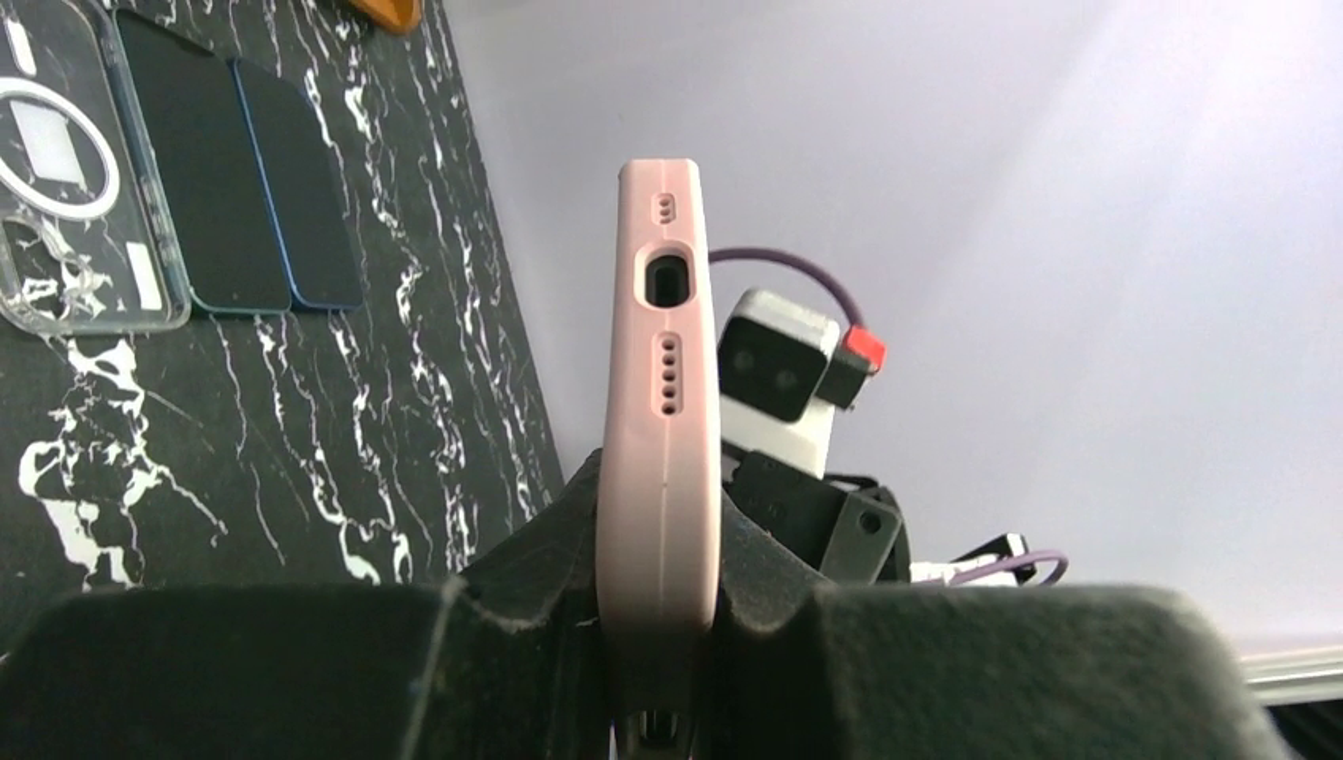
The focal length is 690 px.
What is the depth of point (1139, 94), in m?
0.659
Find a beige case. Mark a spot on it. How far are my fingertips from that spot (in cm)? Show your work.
Where the fingertips would meet: pixel (648, 468), depth ≈ 14.9 cm
Beige case: pixel (659, 491), depth ≈ 7.7 cm
Forward = object depth − fingertip depth = 7.7 − 14.9 = -7.2 cm
Right of the fingertips ≈ 0.2 cm
Down from the fingertips ≈ -0.6 cm
Straight-line distance = √(forward² + right² + down²) = √((-7.2)² + 0.2² + (-0.6)²) = 7.2 cm
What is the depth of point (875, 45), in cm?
69.6
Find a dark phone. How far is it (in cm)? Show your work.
Position in the image: (282, 119)
Edges: (269, 72), (334, 309)
Span in pixels = √((334 − 269)² + (309 − 72)²) = 246 px
Real span ≈ 15.0 cm
Distance = focal length × real span ÷ span in pixels = 690 × 15.0 ÷ 246 = 42.1 cm
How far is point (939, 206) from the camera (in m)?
0.708
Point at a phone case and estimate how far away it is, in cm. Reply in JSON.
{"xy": [91, 262], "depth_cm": 27.8}
